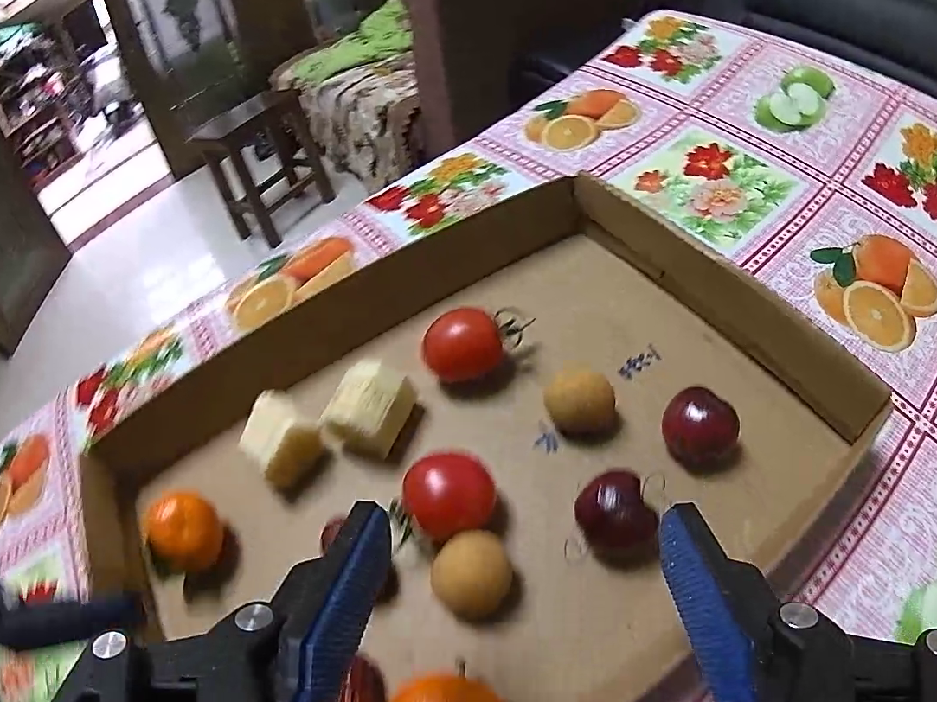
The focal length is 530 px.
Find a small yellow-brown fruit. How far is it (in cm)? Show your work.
Pixel: (471, 572)
Edge pixels: (444, 544), (502, 602)
Apparent size = √((502 - 444)² + (602 - 544)²) = 82 px
Actual size ≈ 2.7 cm
Distance from the camera = focal length · actual size / apparent size = 530 · 2.7 / 82 = 17.5 cm
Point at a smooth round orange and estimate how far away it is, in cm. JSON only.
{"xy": [183, 529], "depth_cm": 16.9}
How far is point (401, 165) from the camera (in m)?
1.521
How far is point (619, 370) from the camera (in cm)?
23.3
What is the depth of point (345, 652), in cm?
8.0
